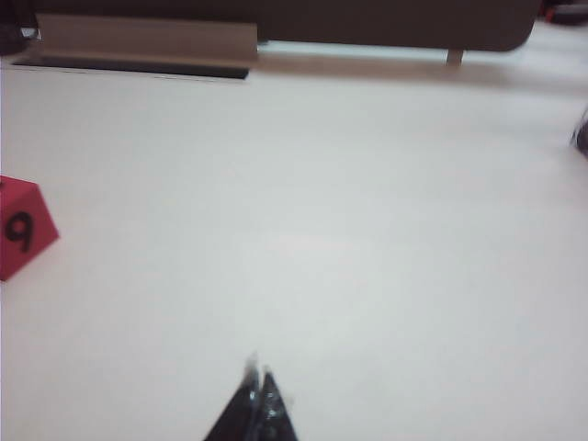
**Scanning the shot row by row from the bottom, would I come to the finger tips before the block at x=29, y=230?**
Yes.

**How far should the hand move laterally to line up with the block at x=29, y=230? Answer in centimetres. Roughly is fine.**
19 centimetres to the left.

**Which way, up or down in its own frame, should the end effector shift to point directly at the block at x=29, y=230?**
Down.

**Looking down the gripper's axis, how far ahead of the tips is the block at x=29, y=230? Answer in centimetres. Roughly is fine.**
18 centimetres.

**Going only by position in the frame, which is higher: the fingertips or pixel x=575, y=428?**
The fingertips.

